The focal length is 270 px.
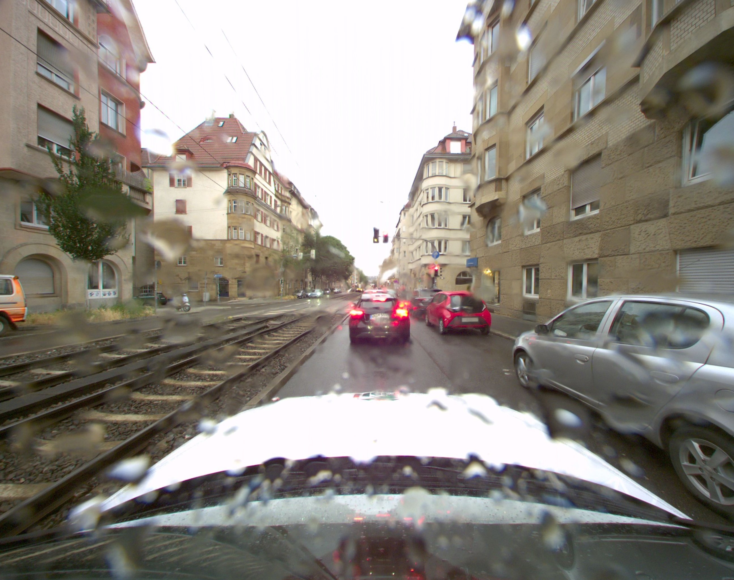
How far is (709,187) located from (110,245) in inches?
817

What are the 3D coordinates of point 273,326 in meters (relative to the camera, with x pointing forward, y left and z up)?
(11.79, 4.23, -1.62)

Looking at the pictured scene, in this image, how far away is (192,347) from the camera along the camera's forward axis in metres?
7.04

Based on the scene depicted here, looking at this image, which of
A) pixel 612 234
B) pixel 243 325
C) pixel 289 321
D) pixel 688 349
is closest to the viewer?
pixel 688 349

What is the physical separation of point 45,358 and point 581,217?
1492 centimetres

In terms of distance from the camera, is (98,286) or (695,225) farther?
(98,286)

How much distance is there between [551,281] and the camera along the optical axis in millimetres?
10484

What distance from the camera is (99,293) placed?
54.3ft

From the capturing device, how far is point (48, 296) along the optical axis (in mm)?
13934

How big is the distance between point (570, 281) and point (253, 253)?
34.7 meters

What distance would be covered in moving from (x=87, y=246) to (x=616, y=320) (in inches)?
685

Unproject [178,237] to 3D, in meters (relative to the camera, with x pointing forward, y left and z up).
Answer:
(35.09, 24.75, 6.44)

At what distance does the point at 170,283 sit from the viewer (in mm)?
34603

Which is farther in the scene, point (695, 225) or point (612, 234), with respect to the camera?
point (612, 234)

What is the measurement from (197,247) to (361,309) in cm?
3489

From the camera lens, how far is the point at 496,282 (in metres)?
18.7

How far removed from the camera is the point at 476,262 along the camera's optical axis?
1795 cm

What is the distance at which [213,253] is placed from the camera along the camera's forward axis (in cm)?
3474

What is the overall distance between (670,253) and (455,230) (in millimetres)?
28804

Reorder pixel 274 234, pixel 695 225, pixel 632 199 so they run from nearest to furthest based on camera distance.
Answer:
pixel 695 225 < pixel 632 199 < pixel 274 234

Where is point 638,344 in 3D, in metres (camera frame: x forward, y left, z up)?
(2.43, -2.36, -0.49)

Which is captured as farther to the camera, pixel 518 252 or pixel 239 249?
pixel 239 249

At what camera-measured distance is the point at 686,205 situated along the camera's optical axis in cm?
595
